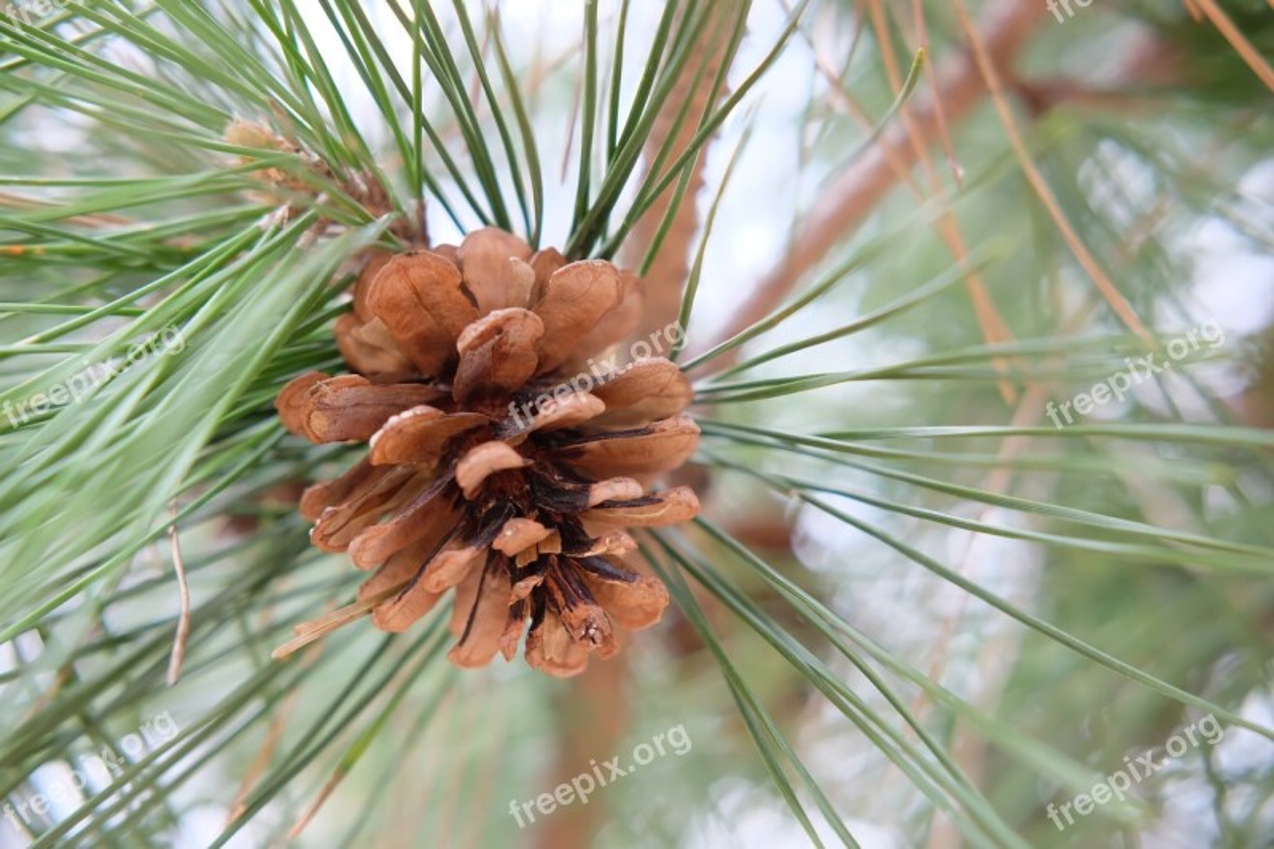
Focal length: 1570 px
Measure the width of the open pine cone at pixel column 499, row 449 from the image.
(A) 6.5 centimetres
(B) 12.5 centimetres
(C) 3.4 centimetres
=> A
